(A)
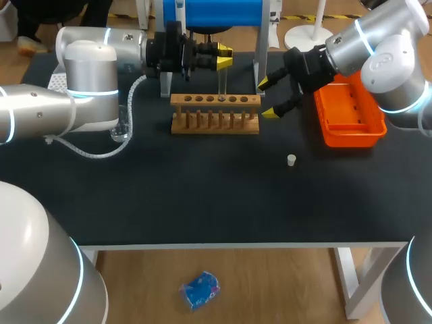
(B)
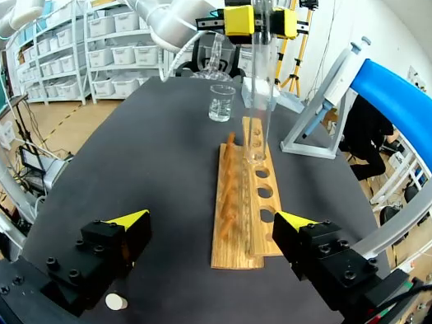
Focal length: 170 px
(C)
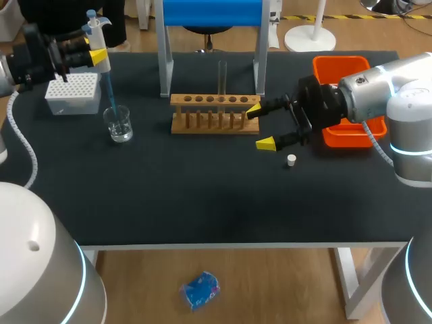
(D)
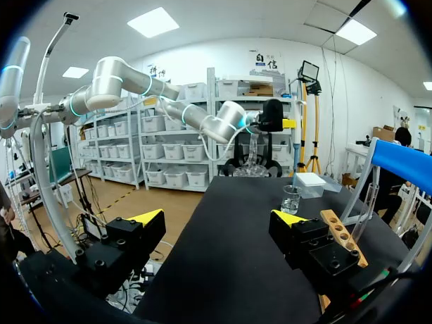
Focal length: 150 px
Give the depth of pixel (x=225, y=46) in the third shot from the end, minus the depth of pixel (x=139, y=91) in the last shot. 0.84 m
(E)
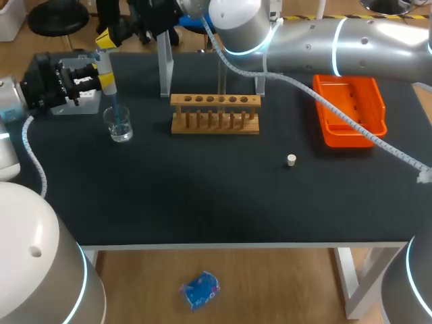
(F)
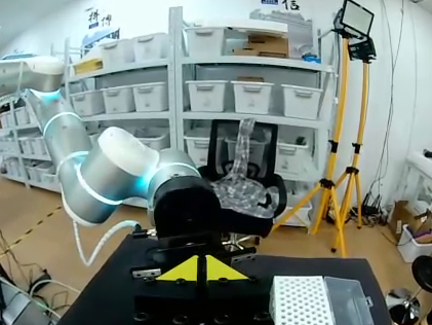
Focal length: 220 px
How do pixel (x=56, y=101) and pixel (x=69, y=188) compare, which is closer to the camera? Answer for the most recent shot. pixel (x=69, y=188)
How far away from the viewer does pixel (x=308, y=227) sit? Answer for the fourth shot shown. 0.07 m
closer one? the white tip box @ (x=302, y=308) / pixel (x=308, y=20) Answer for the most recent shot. the white tip box @ (x=302, y=308)
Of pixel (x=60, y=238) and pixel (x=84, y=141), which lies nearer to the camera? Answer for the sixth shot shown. pixel (x=84, y=141)
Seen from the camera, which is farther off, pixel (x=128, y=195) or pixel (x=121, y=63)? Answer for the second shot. pixel (x=121, y=63)
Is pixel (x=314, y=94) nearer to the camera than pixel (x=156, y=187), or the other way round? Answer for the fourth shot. pixel (x=314, y=94)
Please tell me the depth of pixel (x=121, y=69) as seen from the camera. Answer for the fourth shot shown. 0.37 m
